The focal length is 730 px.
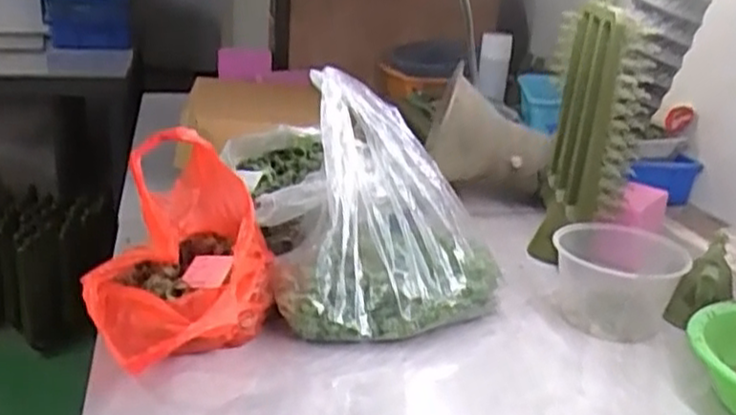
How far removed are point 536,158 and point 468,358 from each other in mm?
478

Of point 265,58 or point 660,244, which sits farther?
point 265,58

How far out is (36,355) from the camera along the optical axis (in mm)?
1959

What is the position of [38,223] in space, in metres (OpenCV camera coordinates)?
(-0.888, 0.043, 1.971)

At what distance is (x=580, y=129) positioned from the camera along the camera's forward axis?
924mm

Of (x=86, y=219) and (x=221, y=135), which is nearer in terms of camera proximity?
(x=221, y=135)

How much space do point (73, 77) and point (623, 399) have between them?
164.7 cm

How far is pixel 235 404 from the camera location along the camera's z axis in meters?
0.638

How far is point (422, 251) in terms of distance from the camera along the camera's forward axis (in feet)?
2.716

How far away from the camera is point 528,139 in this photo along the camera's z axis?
1.135 m

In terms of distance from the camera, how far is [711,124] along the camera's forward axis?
4.082 ft

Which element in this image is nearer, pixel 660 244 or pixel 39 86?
pixel 660 244

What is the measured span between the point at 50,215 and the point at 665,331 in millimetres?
1701

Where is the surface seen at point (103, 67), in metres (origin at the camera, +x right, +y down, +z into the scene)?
(-0.783, -0.415, 2.167)

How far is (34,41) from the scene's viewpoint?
253.6cm

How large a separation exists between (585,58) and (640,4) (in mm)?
163

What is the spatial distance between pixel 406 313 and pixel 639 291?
0.880 ft

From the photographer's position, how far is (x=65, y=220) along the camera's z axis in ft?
6.460

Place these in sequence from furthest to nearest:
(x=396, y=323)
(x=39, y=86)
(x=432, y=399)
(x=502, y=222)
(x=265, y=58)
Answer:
(x=39, y=86) → (x=265, y=58) → (x=502, y=222) → (x=396, y=323) → (x=432, y=399)

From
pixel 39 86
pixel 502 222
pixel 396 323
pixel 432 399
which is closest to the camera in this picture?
pixel 432 399

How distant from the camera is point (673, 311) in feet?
2.582

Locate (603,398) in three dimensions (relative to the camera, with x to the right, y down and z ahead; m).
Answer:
(0.219, 0.177, 0.680)

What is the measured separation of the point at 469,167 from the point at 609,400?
1.537ft
